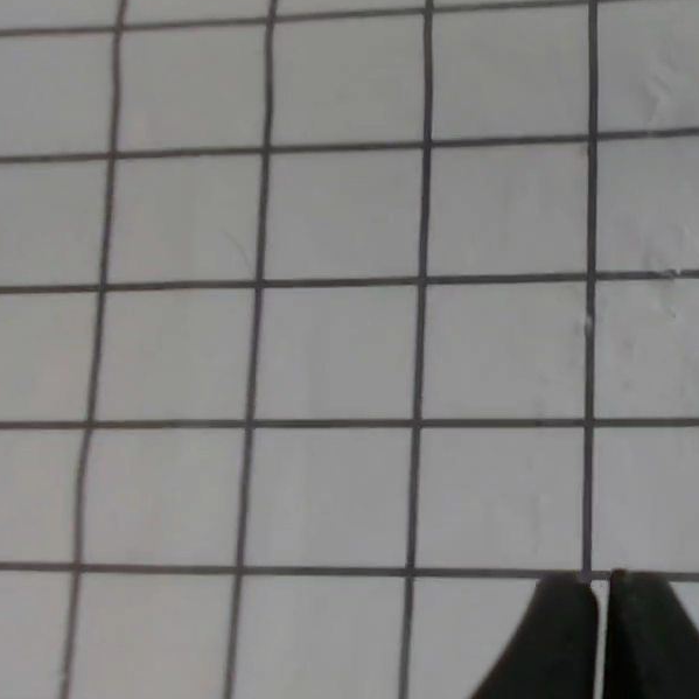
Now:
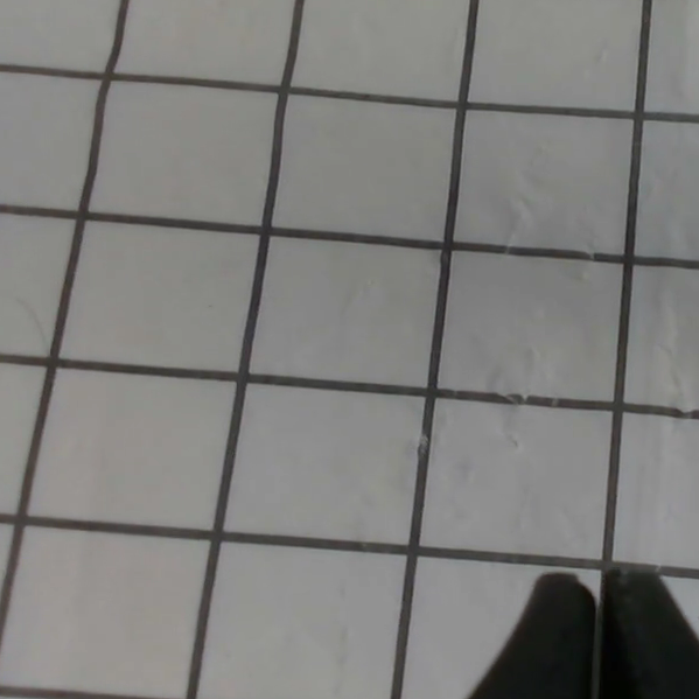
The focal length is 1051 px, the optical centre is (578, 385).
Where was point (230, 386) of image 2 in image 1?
[412, 289]
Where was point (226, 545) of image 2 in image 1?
[426, 431]
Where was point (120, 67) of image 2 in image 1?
[281, 9]
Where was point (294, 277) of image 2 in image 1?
[458, 184]
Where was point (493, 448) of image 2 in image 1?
[653, 322]
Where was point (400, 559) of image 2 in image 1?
[578, 431]
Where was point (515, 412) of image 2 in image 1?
[671, 286]
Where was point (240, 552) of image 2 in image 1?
[439, 436]
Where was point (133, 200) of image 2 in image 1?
[309, 130]
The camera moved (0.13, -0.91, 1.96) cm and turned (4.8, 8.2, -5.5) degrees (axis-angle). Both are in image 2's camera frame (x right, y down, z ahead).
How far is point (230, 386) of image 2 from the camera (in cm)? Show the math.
In image 1: (412, 289)
Lens distortion: small
With the camera's turn undone = (412, 289) rotated by (-4.8, -8.2, 5.5) degrees = (261, 352)
Disparity in y = 352 - 386 = -34 px
Pixels from centre = 352 - 385 = -33 px
Depth = (focal length * move down - pixels from centre * move ahead) / disparity = (1051 * (-0.91) - (-33) * 1.96) / (-34) = (-956.41 - (-64.68)) / (-34) = -891.73 / (-34) = 26.2 cm
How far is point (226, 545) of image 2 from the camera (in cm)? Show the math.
In image 1: (426, 431)
Lens distortion: small
With the camera's turn undone = (426, 431) rotated by (-4.8, -8.2, 5.5) degrees = (258, 500)
Disparity in y = 500 - 545 = -45 px
Pixels from centre = 500 - 385 = 115 px
Depth = (focal length * move down - pixels from centre * move ahead) / disparity = (1051 * (-0.91) - 115 * 1.96) / (-45) = (-956.41 - 225.4) / (-45) = -1181.81 / (-45) = 26.3 cm
